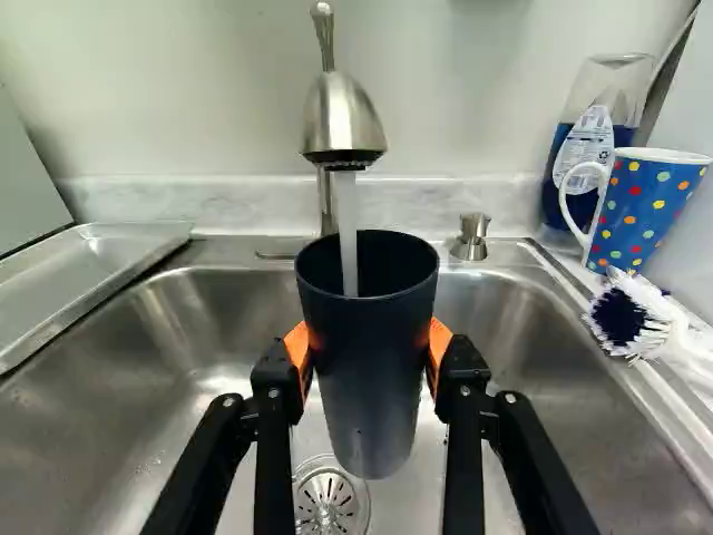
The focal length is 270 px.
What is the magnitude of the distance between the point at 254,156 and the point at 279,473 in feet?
1.545

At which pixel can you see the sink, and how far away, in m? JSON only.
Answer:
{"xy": [534, 334], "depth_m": 0.330}

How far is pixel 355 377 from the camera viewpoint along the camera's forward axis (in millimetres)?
129

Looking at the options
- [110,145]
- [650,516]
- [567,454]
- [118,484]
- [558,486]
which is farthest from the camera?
[110,145]

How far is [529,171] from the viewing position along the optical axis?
43.1 cm

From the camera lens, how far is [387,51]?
1.184 ft

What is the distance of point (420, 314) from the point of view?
119 mm

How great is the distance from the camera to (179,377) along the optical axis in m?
0.405

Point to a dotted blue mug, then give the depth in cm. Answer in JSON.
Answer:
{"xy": [644, 206], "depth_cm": 27.8}

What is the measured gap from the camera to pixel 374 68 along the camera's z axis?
0.372m

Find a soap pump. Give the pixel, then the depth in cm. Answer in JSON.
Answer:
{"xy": [472, 236], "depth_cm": 37.5}

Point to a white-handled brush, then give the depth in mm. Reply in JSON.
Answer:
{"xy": [630, 319], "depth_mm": 219}

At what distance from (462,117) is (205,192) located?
439mm

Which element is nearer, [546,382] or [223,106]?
[546,382]

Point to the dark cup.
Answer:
(370, 378)

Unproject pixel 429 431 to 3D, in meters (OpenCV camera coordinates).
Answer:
(0.091, 0.222, 0.383)

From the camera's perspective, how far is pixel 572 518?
2.99 inches

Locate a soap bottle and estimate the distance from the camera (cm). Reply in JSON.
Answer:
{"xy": [591, 140], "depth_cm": 33.1}

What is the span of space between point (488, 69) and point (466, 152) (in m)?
0.107

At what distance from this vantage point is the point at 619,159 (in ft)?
0.932

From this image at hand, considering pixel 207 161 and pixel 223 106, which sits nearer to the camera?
pixel 223 106

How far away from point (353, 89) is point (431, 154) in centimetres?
31.4

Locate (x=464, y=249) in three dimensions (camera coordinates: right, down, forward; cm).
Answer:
(14.1, -4.3, 38.6)
